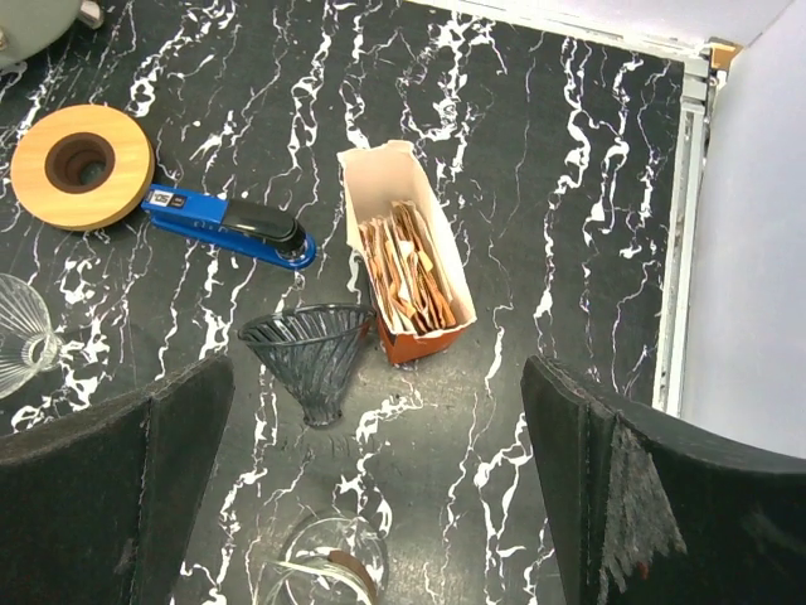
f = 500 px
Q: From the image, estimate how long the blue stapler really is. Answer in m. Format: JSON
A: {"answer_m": 0.151}
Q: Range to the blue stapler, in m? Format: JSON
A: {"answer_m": 0.400}
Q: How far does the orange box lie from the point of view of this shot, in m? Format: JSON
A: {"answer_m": 0.353}
